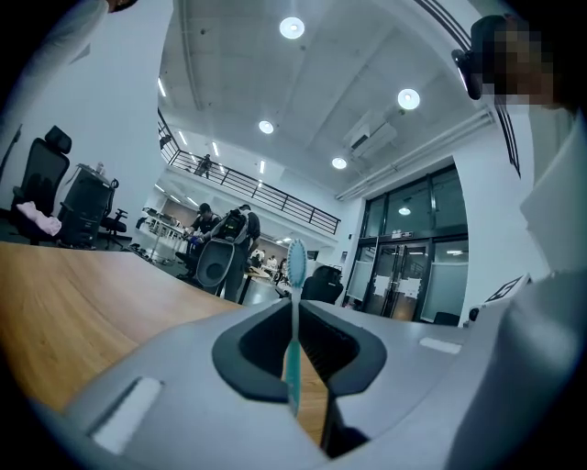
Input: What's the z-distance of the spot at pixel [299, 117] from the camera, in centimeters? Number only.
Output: 437.1
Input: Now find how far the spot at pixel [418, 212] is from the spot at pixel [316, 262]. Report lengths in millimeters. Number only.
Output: 4530
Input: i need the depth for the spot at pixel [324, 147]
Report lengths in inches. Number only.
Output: 206.3
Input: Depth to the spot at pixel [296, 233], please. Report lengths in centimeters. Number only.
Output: 612.8
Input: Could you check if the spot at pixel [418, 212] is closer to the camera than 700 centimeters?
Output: yes
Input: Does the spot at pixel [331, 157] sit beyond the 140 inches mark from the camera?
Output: yes
